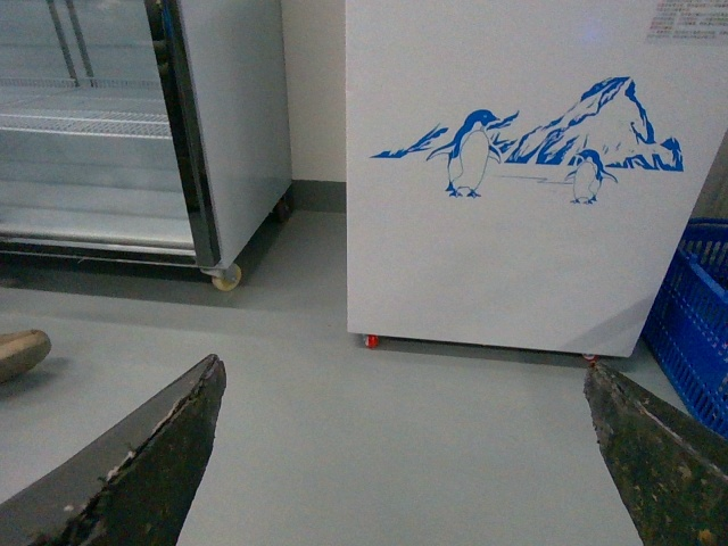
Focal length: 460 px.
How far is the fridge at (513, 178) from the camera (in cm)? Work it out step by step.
Actual span: about 49.8 cm
Edge pixels: (347, 178), (704, 178)
Span in pixels = 704 - 347 = 357 px
Distance = focal length * actual span / span in pixels = 460 * 49.8 / 357 = 64.2 cm
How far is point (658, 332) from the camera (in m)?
0.838
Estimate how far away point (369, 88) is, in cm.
62.6
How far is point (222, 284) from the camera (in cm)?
101.9
